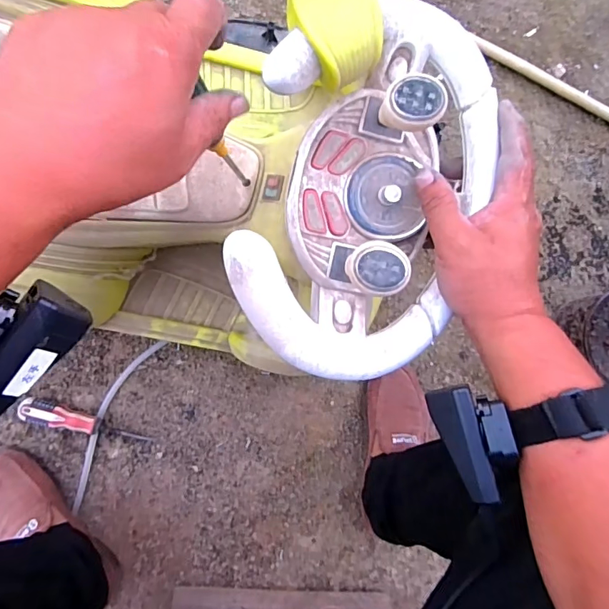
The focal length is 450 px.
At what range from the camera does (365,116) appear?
1.072 ft

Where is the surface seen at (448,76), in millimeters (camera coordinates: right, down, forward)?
(105, -168, 316)

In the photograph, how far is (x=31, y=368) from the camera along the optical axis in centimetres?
20.9

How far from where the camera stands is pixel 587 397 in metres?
0.270

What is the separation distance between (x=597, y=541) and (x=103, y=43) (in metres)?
0.338

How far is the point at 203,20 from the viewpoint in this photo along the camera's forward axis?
0.200 meters

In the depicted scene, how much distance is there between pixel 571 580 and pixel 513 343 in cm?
12.6

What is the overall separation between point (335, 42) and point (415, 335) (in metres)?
0.212

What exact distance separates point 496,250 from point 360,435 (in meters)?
0.504

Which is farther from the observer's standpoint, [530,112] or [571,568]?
[530,112]

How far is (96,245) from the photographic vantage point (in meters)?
0.493

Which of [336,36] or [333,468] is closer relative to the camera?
[336,36]

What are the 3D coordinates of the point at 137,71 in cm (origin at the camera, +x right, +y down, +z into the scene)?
(-7.2, -10.1, 18.2)

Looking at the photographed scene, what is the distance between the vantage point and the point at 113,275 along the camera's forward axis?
0.557 metres

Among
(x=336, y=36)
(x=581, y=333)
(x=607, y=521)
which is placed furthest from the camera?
(x=581, y=333)

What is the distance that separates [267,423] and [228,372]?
0.333 ft

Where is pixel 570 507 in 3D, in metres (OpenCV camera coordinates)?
(0.142, 0.106, 0.263)

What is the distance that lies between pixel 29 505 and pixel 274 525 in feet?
1.135

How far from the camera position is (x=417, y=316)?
1.121ft

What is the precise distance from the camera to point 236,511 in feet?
2.394

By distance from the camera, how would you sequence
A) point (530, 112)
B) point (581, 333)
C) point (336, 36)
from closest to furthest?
point (336, 36) < point (581, 333) < point (530, 112)

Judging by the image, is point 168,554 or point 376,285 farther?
point 168,554

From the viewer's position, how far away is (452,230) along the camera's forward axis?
301 mm
